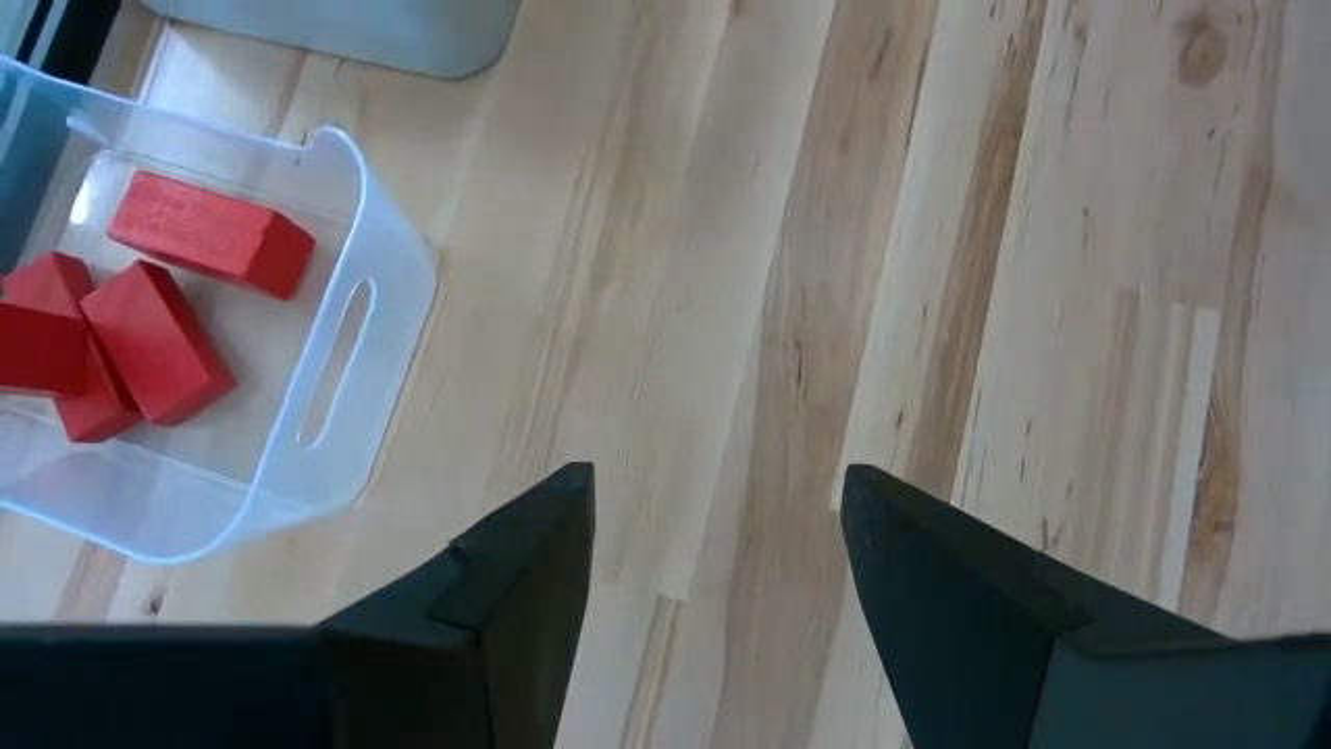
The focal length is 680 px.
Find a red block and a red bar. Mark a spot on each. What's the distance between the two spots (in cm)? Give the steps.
Red block: at (159, 346), depth ≈ 26.3 cm
Red bar: at (196, 227), depth ≈ 25.7 cm
Difference across the image ≈ 4.9 cm
Depth difference = 26.3 − 25.7 = 0.6 cm
Straight-line distance = √(difference across the image² + depth difference²) = √(4.9² + 0.6²) = 4.9 cm
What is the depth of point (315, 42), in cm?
29.0
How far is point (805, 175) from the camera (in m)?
0.282
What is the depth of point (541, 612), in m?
0.071
